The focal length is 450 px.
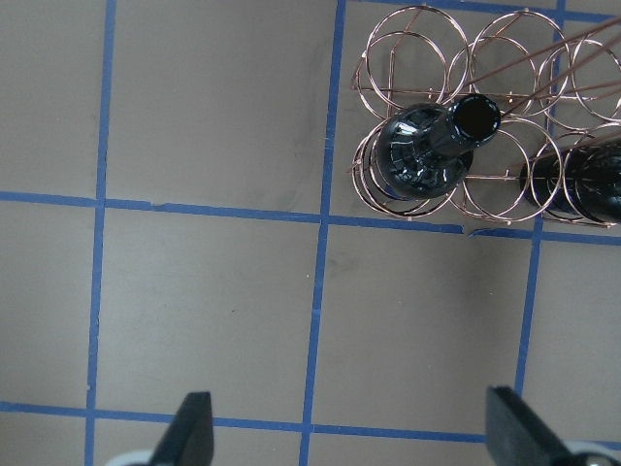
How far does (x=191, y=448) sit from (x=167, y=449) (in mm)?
12

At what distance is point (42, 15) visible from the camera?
470 millimetres

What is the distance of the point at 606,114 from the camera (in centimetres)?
49.2

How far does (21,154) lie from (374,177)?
0.38 m

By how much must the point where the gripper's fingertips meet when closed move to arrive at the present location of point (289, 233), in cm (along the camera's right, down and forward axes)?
(-4.0, -5.6, 33.4)

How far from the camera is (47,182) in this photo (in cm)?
48.5

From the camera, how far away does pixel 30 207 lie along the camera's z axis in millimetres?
486

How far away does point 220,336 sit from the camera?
50.1 cm

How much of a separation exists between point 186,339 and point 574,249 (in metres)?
0.45

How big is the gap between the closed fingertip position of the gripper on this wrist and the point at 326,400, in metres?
0.37

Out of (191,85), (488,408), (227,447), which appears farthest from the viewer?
(227,447)

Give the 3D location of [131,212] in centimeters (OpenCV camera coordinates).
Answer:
(-20.1, -1.9, 48.9)

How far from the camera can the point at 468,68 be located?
0.45m

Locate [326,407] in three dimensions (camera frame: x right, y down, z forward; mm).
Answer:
(12, 202, 510)

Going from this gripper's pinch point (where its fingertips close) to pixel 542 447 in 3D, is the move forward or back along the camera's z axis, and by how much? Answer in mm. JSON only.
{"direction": "back", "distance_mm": 50}

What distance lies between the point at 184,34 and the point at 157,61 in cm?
4.1

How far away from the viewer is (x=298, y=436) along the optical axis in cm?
51.2

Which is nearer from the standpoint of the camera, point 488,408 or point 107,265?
point 488,408

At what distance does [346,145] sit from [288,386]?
27.8 centimetres

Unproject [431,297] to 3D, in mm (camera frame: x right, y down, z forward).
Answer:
(129, 76, 502)

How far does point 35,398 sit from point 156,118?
1.126 ft

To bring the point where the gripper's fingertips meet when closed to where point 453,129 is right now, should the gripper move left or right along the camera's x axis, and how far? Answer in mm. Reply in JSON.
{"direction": "right", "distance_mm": 62}

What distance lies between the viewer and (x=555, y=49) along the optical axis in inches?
19.02

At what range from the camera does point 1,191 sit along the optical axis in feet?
1.59

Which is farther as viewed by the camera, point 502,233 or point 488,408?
point 502,233

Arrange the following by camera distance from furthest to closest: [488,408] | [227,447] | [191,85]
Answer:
1. [227,447]
2. [191,85]
3. [488,408]

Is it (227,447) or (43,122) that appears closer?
(43,122)
